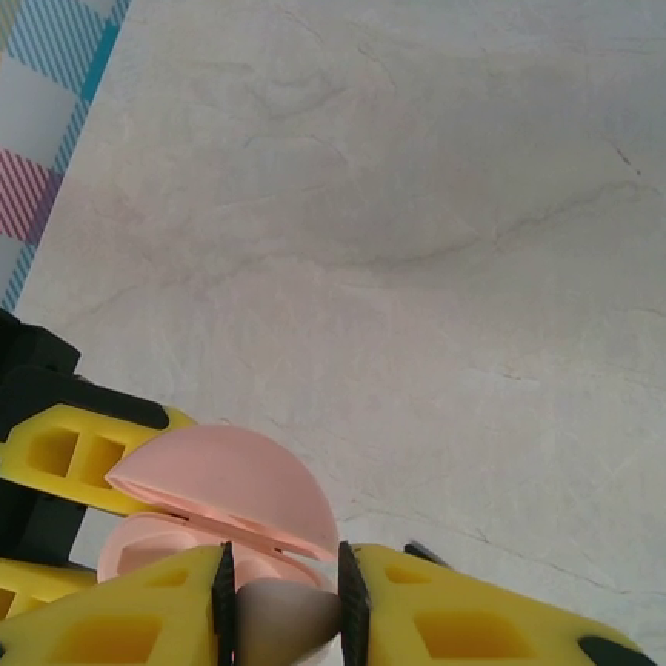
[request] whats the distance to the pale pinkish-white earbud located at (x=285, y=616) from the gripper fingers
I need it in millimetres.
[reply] 6mm
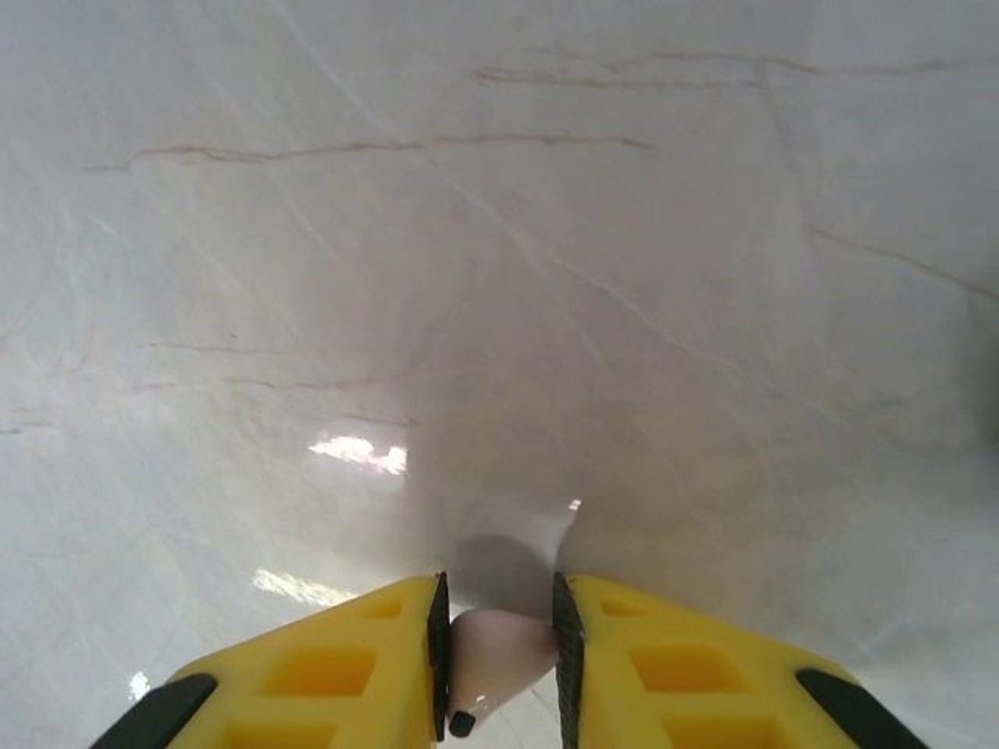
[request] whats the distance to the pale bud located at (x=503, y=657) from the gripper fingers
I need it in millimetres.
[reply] 8mm
